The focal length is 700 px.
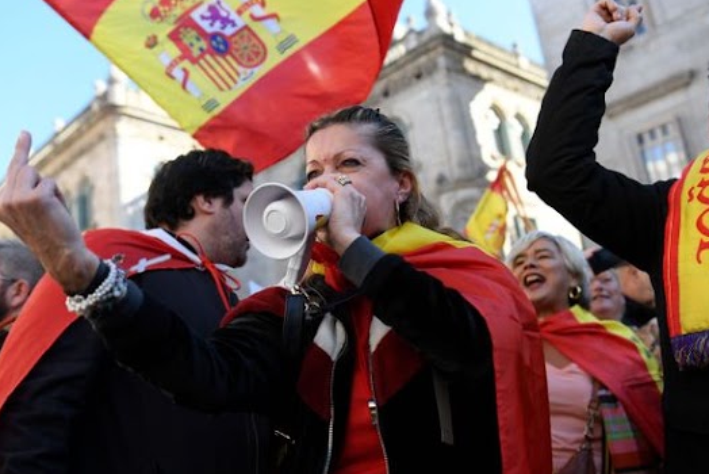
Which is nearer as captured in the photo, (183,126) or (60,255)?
(60,255)

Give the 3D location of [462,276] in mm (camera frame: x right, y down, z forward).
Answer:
(280, 104, 1835)

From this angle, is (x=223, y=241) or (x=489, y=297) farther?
(x=223, y=241)

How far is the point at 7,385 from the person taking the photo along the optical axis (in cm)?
223

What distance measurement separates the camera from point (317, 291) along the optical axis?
1.93m

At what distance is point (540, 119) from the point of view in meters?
2.17

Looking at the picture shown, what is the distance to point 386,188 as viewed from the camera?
2.09m

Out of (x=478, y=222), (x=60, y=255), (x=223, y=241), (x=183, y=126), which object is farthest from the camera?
(x=478, y=222)

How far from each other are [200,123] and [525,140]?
2020 centimetres

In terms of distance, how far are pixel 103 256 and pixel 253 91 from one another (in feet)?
6.21

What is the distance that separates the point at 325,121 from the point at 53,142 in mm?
30508

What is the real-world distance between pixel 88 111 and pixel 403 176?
27853mm

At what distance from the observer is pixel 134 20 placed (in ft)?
13.9

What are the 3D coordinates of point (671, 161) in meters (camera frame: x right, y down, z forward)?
(6.52, -1.54, 14.60)

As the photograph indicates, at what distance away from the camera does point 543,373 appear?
1.90 meters

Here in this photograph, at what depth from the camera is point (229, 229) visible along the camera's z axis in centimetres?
326

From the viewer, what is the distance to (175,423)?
7.60 ft

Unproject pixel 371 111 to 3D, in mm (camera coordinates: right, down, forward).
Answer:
(53, -396, 2232)

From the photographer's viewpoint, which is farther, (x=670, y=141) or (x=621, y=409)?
(x=670, y=141)

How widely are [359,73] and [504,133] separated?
19.1 meters

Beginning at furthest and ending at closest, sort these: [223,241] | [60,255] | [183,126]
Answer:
[183,126], [223,241], [60,255]

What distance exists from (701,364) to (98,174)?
27186 millimetres

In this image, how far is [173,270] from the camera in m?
2.76
